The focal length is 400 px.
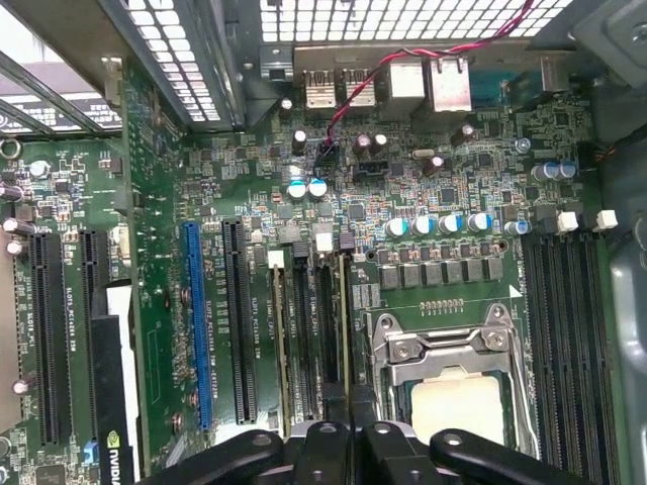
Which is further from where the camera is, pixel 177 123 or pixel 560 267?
pixel 560 267

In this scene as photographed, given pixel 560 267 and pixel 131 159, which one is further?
pixel 560 267

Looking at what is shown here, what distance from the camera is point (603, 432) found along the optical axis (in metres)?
0.196

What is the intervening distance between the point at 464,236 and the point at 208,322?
128 mm

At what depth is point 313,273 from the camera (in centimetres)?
18.5

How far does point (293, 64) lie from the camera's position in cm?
16.6

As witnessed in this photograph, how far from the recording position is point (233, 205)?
186 mm

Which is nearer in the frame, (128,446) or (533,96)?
(128,446)

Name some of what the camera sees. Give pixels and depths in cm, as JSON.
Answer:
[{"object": "processor socket", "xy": [451, 374], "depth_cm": 18.6}, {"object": "motherboard", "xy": [234, 182], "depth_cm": 18.7}]

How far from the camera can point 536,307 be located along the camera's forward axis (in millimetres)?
194

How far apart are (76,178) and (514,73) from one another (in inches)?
8.28

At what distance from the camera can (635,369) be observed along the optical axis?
0.194m

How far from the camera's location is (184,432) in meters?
0.145

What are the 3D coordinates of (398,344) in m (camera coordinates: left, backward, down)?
(-0.035, -0.185, 0.045)

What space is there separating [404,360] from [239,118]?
0.436 feet

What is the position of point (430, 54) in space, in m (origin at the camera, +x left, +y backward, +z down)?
(-0.044, -0.163, -0.080)

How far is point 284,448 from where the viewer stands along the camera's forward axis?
10.7 cm

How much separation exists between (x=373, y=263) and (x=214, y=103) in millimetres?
98
